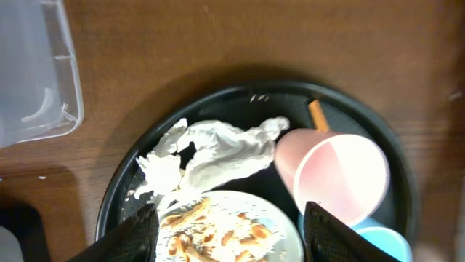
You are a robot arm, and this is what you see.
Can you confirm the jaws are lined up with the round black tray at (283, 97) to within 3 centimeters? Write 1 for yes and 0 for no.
0
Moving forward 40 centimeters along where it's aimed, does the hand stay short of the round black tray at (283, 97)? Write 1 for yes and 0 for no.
0
